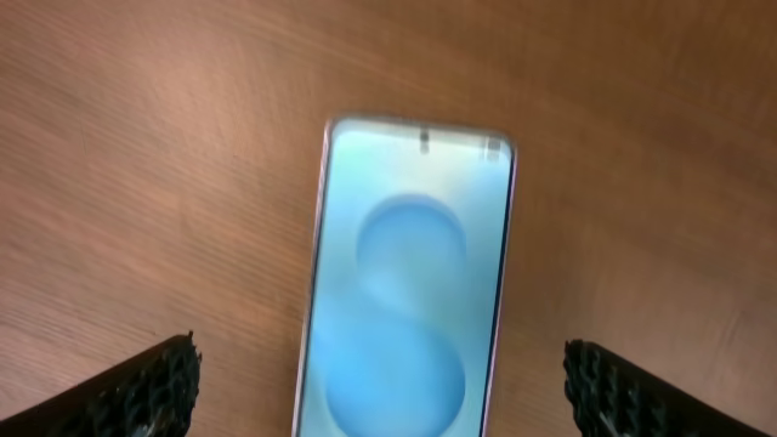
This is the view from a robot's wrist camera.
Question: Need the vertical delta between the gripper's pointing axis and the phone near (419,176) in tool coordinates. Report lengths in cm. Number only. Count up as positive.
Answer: 2.2

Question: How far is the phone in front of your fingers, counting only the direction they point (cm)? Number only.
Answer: 6.7

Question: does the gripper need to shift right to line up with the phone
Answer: yes

